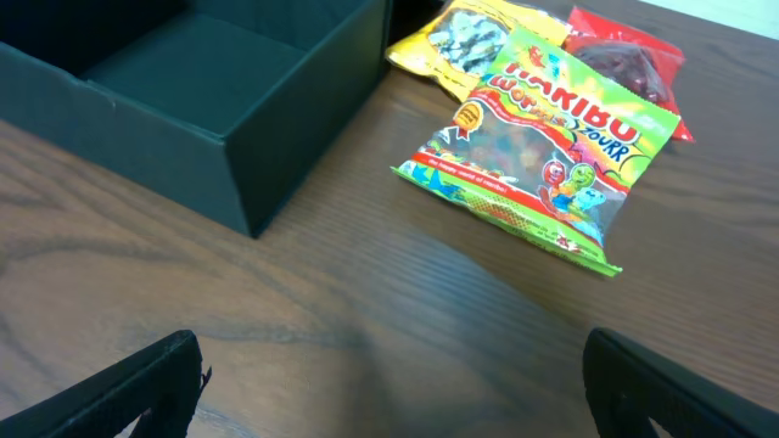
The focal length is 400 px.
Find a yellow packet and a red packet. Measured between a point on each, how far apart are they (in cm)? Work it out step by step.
Yellow packet: pixel (447, 54), depth ≈ 32.5 cm
Red packet: pixel (628, 55), depth ≈ 33.4 cm
Gap across the image ≈ 15.7 cm
Depth gap = 33.4 - 32.5 = 0.9 cm
Straight-line distance = √(gap across the image² + depth gap²) = √(15.7² + 0.9²) = 15.7 cm
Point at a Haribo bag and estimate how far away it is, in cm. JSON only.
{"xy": [542, 153], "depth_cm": 26.0}
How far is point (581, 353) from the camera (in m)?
0.214
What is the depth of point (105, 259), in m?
0.213
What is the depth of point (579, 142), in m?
0.274
